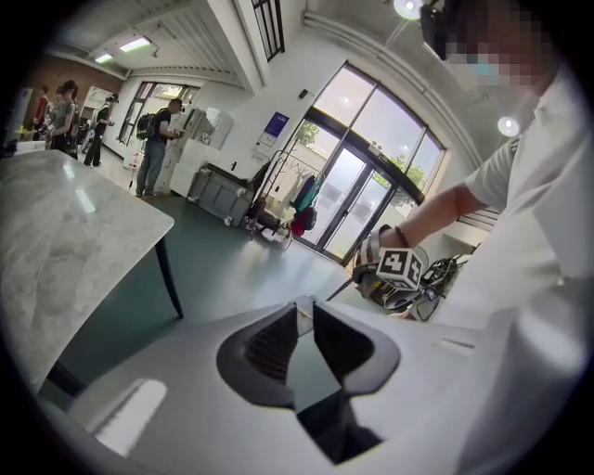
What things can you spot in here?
A marble-look table, glass doors, a clothes rack, a blue sign, ceiling lights, a black-and-white marker cube, a gripper and several people.
Depth estimate for the blue sign located at (275, 124), please. Use a full sentence.
The photo places the blue sign located at (275, 124) at a depth of 7 ft.
In this photo, does the spot at pixel (328, 137) lie less than 16 ft from the point the shot was taken from?
yep
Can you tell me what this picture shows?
It's a fisheye view from a gripper in a bright, high-ceilinged room, with a person in a white top close by on the right, a pale table on the left and several people standing in the background.
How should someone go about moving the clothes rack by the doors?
Hold the frame with both hands and push it slowly so that it doesn't tip and the hanging clothes stay on.
Is it the spot at pixel (351, 241) or the spot at pixel (291, 228) that's farther from the camera? Use a full sentence.
Given the spot at pixel (351, 241) and the spot at pixel (291, 228), the farther one from the lens is the spot at pixel (351, 241).
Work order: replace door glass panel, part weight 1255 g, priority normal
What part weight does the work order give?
1255 g
